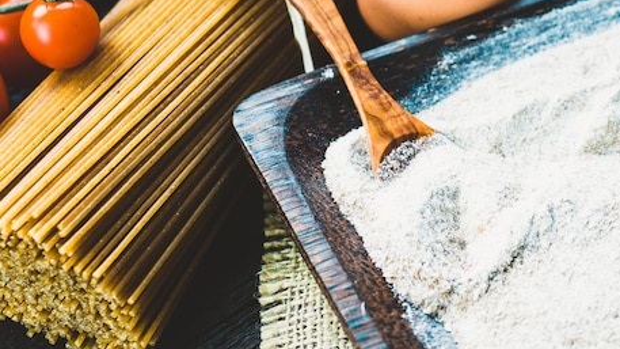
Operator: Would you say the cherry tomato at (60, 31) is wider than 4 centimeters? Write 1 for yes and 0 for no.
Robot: 0
